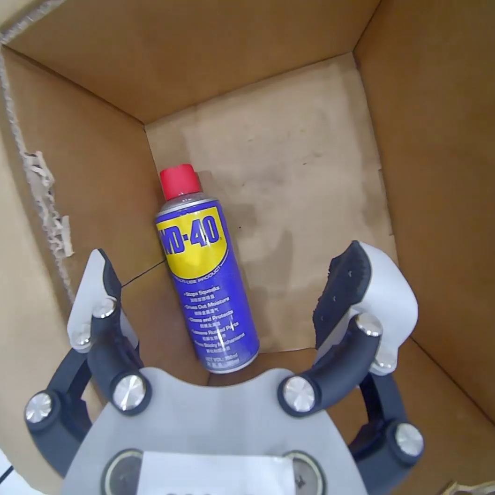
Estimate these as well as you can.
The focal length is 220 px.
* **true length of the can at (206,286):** 8 inches.
